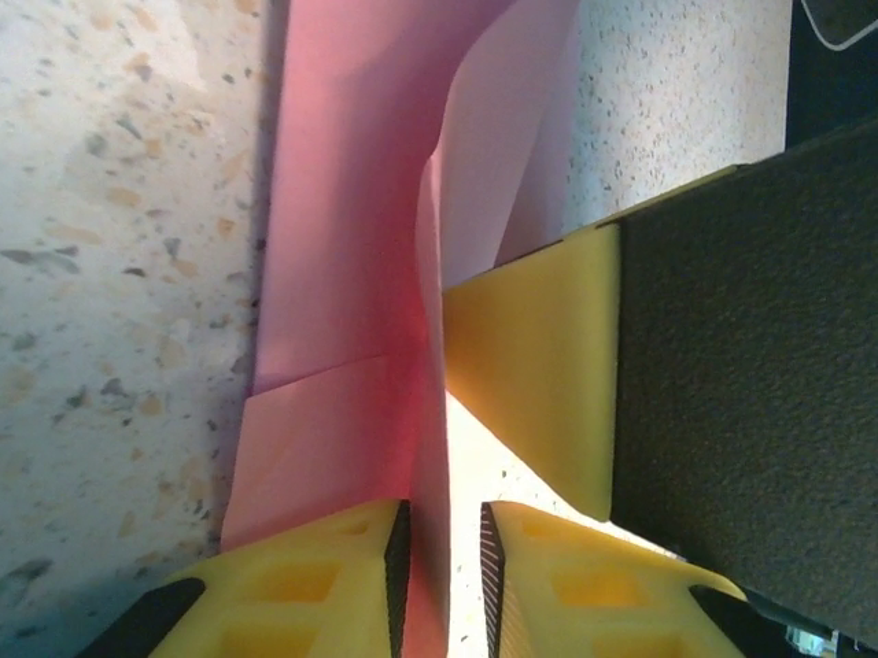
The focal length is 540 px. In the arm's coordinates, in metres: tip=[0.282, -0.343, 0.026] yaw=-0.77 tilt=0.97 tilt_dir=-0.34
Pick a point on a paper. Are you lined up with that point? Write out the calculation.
Paper: at (345, 274)
Spot straight below the gripper: (438, 521)
Gap right in the picture: about -0.010 m
Gap up in the picture: about 0.043 m
Picture right, in the arm's axes = (cos(yaw), sin(yaw)) = (cos(-0.77), sin(-0.77)) = (0.718, -0.696)
Picture up, in the arm's axes = (-sin(yaw), cos(yaw)) = (0.696, 0.718)
Move = gap right * picture right + gap up * picture up = -0.010 * (0.718, -0.696) + 0.043 * (0.696, 0.718) = (0.023, 0.038) m
Target = tip + move = (0.282, -0.343) + (0.023, 0.038) = (0.305, -0.305) m
Length of the move = sqrt(0.023^2 + 0.038^2) = 0.044 m
Lined up (within 0.02 m)? 0.044 >= 0.02, so no
